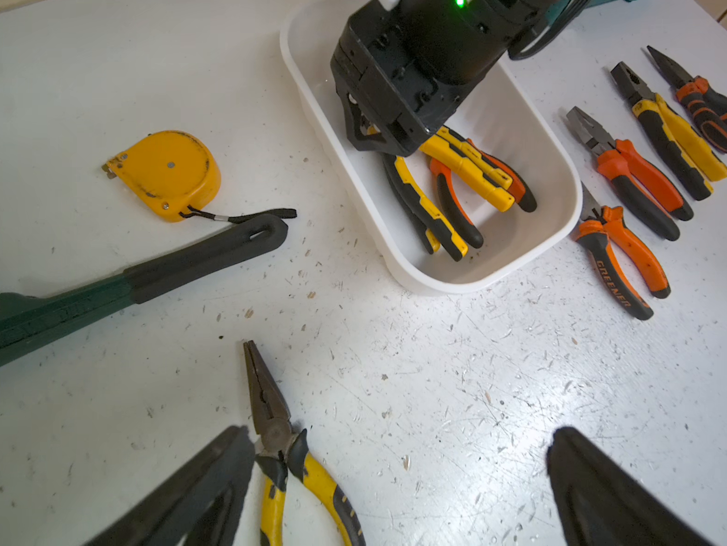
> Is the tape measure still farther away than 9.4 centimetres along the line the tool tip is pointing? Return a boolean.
true
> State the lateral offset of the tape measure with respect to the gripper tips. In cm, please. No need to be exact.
About 17 centimetres left.
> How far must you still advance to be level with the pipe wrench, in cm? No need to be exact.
It's 11 centimetres.
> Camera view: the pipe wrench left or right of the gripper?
Left, as far as I can tell.
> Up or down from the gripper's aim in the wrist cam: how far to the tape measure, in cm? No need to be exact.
Looks like 4 centimetres up.
